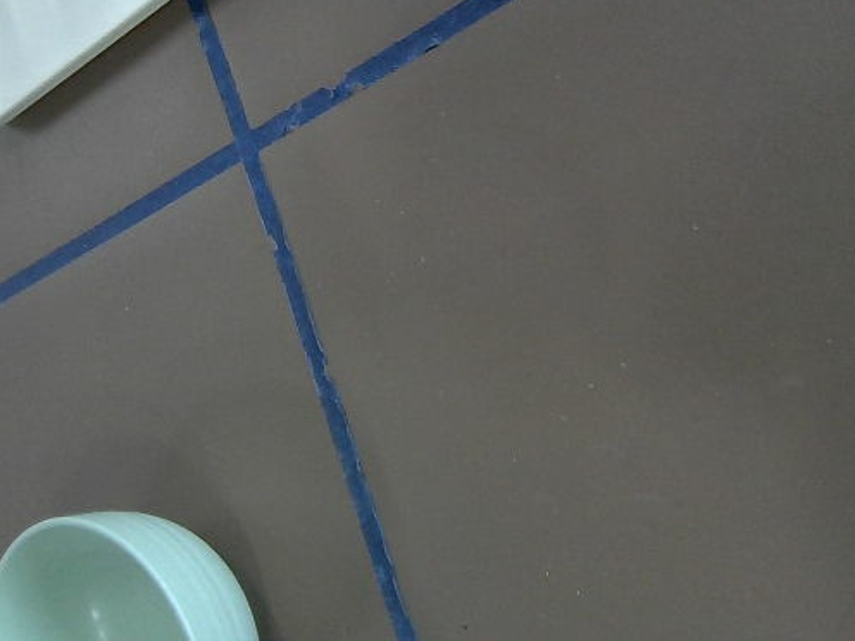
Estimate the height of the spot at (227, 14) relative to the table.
about 0.0 inches
